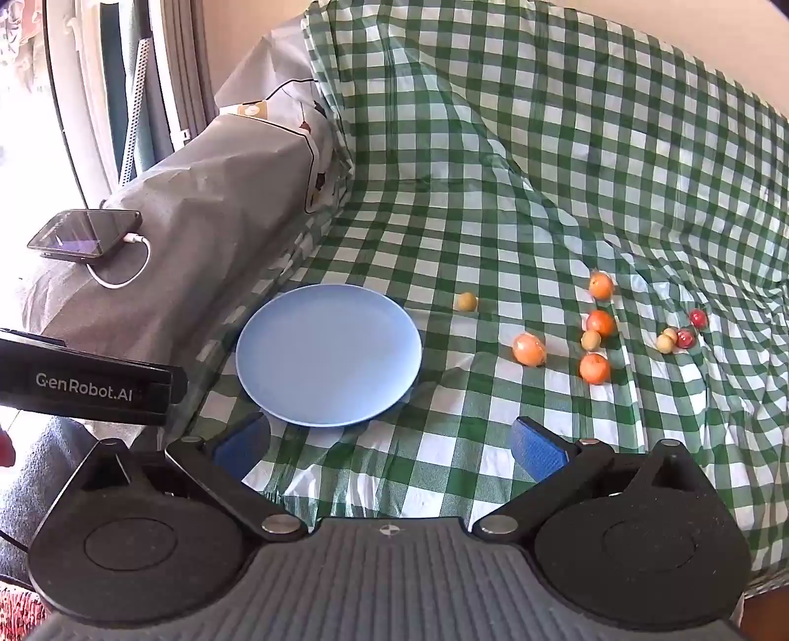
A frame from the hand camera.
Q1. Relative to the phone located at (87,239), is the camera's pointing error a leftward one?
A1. No.

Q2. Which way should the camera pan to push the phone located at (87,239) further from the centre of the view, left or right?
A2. Right.

